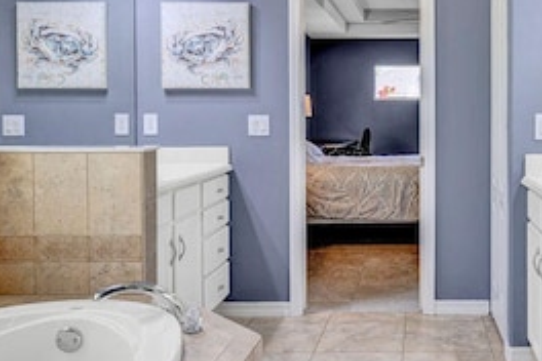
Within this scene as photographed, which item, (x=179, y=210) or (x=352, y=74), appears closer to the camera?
(x=179, y=210)

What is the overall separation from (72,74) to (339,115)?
19.0 ft

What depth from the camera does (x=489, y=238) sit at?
3.38 meters

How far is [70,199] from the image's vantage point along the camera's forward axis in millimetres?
2381

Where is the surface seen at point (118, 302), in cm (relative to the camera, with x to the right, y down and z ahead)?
(-43, 36, 205)

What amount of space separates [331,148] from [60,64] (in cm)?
517

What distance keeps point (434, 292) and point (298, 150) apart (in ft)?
3.72

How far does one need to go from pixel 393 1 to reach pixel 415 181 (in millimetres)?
2471

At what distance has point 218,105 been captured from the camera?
370 cm

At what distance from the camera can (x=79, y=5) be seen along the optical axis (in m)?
3.27

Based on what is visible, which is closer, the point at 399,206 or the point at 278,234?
the point at 278,234

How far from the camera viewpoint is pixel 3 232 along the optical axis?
2442mm

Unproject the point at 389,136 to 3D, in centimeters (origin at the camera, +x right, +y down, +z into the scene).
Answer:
(168, -63, 856)

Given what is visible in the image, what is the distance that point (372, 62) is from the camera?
852cm

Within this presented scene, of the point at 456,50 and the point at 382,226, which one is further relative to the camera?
the point at 382,226

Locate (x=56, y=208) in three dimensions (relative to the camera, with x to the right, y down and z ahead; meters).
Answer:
(-0.71, 0.08, 2.40)

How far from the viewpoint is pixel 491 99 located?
128 inches

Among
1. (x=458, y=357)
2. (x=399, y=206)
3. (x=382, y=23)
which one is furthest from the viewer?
(x=382, y=23)

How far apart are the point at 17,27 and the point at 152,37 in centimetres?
102

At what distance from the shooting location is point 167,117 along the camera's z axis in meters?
3.75

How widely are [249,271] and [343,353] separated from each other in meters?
0.89

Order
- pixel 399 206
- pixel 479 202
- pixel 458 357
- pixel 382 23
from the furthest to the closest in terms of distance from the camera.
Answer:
pixel 382 23 → pixel 399 206 → pixel 479 202 → pixel 458 357

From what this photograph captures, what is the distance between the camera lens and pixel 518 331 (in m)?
2.74
